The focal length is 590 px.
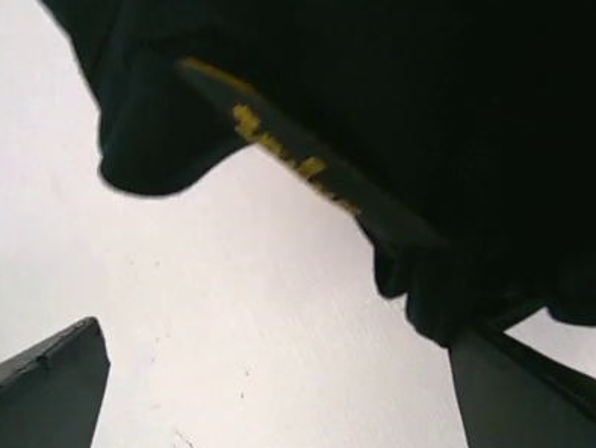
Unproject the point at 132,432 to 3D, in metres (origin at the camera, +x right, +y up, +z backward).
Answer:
(-0.124, -0.156, -0.429)

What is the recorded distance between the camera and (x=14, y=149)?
0.44 meters

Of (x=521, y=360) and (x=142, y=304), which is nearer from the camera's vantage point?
(x=521, y=360)

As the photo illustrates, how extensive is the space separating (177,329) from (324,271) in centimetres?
12.3

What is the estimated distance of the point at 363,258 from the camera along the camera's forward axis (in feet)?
0.98

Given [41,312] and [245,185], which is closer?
[245,185]

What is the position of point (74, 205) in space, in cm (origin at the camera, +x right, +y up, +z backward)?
(-15.8, 1.3, -41.5)

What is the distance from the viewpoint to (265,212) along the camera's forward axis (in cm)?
32.7

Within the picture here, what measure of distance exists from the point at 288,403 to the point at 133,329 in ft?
0.43

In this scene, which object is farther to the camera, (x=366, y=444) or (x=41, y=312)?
(x=41, y=312)

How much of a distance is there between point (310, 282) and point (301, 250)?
0.02m

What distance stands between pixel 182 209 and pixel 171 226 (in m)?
0.01

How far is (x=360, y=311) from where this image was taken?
0.31 metres

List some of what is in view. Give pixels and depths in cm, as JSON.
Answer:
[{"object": "table", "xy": [253, 344], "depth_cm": 34.9}]

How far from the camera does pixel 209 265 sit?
0.36 metres

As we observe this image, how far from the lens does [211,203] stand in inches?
13.65

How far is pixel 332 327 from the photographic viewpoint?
0.32 metres

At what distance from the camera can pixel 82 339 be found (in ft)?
0.42
